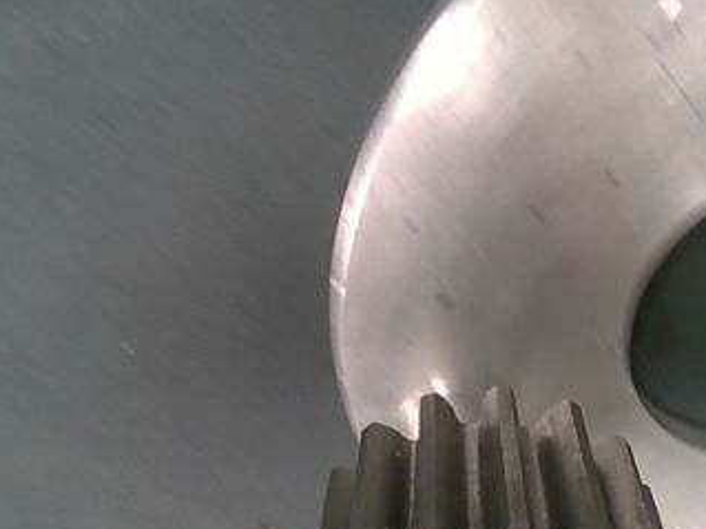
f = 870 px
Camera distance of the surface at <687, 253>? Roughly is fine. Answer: 5 inches.
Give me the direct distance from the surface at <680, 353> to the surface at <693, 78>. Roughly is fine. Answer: 2 inches.
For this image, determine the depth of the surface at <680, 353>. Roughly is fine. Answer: 5 inches.
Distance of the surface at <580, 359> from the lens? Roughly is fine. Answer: 5 inches.
